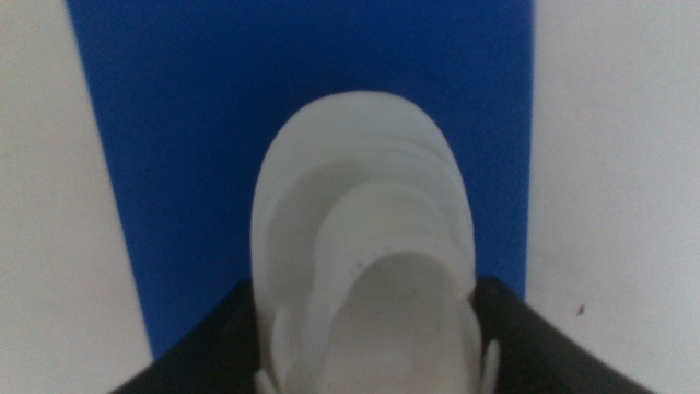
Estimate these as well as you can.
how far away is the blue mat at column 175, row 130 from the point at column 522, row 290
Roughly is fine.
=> 0.11 metres
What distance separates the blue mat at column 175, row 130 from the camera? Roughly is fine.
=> 0.13 metres
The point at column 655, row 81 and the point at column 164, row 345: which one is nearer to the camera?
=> The point at column 655, row 81
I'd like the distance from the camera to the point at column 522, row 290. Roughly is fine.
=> 0.14 metres
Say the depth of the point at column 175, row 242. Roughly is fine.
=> 0.14 metres
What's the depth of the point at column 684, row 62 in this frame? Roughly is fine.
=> 0.12 metres
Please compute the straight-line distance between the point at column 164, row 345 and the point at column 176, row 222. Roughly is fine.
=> 0.04 metres
